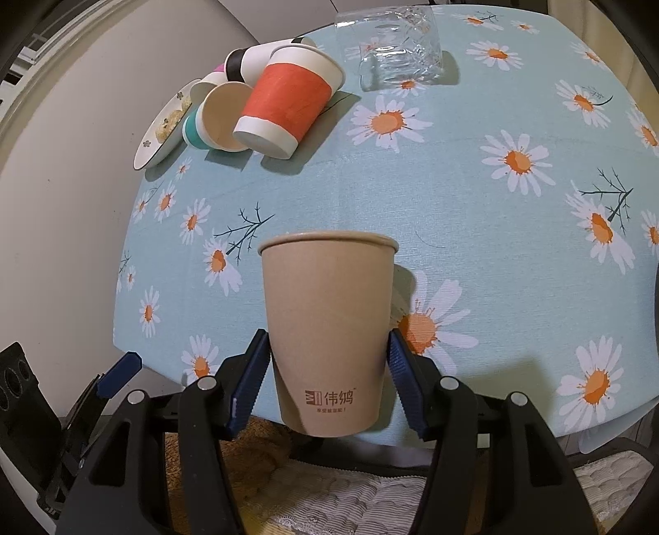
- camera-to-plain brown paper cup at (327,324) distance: 3.8 in
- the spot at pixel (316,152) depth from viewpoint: 7.6 in
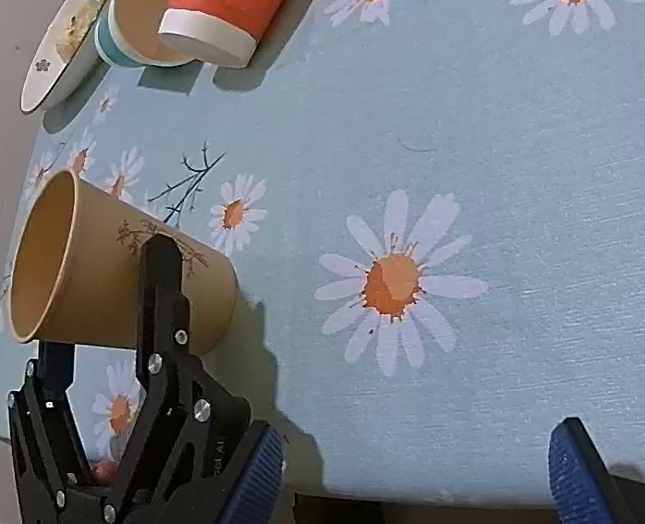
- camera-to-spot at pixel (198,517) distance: 3.4 in
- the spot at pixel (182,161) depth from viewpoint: 12.7 in
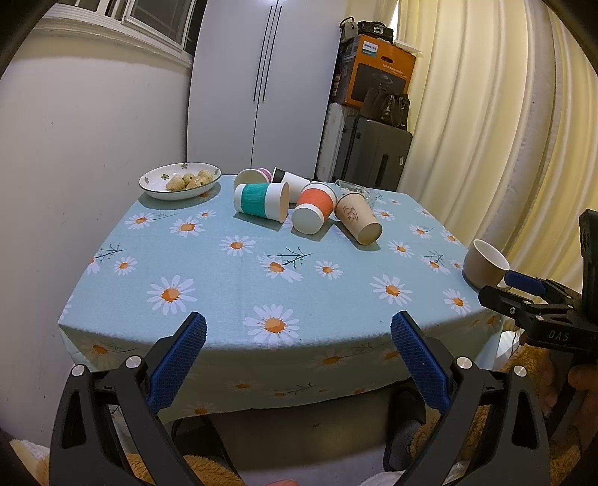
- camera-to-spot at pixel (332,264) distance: 13.9 in
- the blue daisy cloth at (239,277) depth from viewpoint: 11.8 in
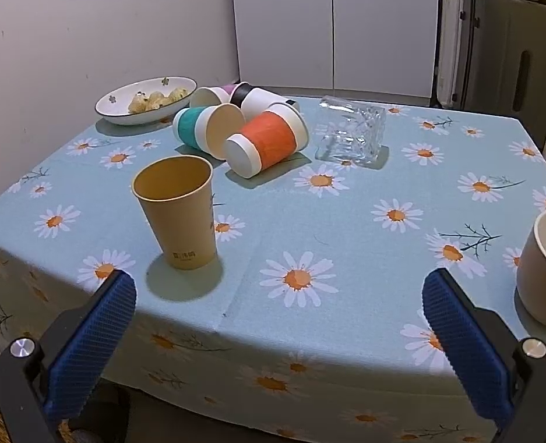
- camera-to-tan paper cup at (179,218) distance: 11.1 in
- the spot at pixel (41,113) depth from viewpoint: 29.3 in
